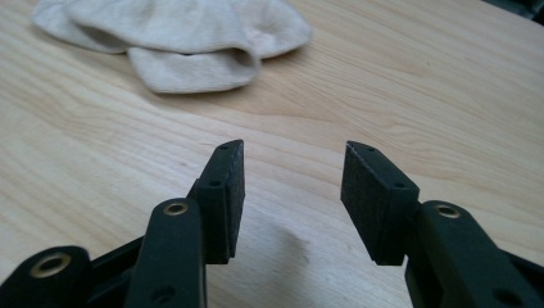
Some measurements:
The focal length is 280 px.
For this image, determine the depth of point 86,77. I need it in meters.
0.154 meters.
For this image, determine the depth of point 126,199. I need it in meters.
0.119 meters.
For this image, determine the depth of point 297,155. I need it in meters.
0.151 meters.
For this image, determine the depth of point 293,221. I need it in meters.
0.128 meters.
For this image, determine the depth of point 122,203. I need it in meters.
0.118 meters.
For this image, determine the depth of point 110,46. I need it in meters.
0.167 meters.
